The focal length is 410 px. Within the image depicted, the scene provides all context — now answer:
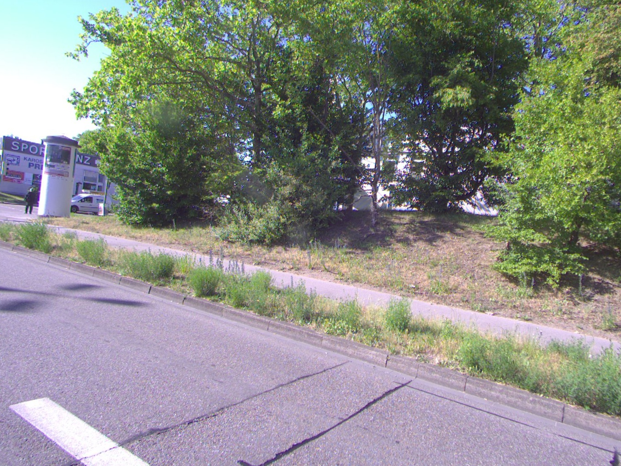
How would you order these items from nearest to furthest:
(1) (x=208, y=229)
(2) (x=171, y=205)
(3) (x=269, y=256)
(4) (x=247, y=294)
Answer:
(4) (x=247, y=294) → (3) (x=269, y=256) → (1) (x=208, y=229) → (2) (x=171, y=205)

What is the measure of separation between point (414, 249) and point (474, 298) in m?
3.88

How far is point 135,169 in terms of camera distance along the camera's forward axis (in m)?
17.5

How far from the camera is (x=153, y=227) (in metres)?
17.9

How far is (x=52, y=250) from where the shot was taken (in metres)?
11.2

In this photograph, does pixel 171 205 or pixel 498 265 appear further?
pixel 171 205

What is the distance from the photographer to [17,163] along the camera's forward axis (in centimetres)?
4976

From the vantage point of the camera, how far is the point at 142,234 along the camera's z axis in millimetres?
16603

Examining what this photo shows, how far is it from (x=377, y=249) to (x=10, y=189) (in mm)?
51519

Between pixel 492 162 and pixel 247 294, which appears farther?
pixel 492 162

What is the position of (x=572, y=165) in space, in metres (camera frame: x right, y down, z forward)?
(5.79, -1.44, 8.66)

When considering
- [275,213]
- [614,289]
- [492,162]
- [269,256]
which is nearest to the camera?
[614,289]

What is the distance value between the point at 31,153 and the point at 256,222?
157 feet

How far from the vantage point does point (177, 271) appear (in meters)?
9.76

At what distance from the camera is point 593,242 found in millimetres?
10829

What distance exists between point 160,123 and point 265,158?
444 cm

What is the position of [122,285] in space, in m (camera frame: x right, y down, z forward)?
(-3.75, 1.01, 8.61)

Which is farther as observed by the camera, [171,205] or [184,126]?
[184,126]

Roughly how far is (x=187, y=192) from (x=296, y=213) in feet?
18.3

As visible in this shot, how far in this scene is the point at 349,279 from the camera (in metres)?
10.7

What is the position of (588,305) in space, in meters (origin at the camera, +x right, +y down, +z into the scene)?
(5.83, 1.47, 8.15)

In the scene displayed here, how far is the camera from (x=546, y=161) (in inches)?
349

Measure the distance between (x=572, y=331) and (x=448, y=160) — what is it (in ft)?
28.0
